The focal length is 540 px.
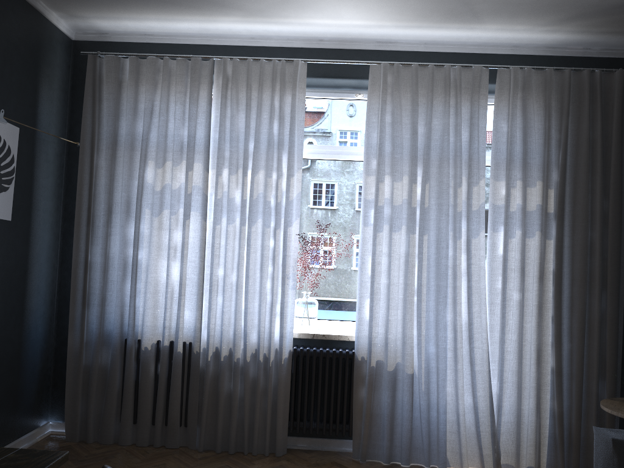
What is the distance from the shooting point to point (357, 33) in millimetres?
3860

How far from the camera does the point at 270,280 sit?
379 centimetres

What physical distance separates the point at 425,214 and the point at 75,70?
282 centimetres

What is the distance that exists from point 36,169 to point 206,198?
1.16m

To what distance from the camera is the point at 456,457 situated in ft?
12.0

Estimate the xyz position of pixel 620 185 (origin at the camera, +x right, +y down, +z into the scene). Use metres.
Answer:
(2.11, -0.39, 3.70)

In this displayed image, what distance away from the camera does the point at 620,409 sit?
3023 mm

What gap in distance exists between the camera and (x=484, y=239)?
12.3 ft

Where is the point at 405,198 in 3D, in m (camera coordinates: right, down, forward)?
(0.66, -0.31, 3.79)

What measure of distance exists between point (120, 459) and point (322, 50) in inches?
125

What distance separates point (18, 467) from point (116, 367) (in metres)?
2.33

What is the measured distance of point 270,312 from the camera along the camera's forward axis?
149 inches

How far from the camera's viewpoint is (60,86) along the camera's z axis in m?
3.96

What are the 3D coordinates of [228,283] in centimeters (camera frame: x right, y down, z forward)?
(-58, 29, 378)

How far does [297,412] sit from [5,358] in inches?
76.1

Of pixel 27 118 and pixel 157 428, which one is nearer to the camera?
pixel 27 118

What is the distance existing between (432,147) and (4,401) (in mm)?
3289

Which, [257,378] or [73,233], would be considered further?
[73,233]

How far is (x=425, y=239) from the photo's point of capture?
3.72 m

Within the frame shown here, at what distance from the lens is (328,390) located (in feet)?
12.9

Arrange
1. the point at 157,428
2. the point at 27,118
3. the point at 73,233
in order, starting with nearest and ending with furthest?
the point at 27,118 → the point at 157,428 → the point at 73,233

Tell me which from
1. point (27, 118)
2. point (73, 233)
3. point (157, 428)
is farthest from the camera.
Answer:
point (73, 233)
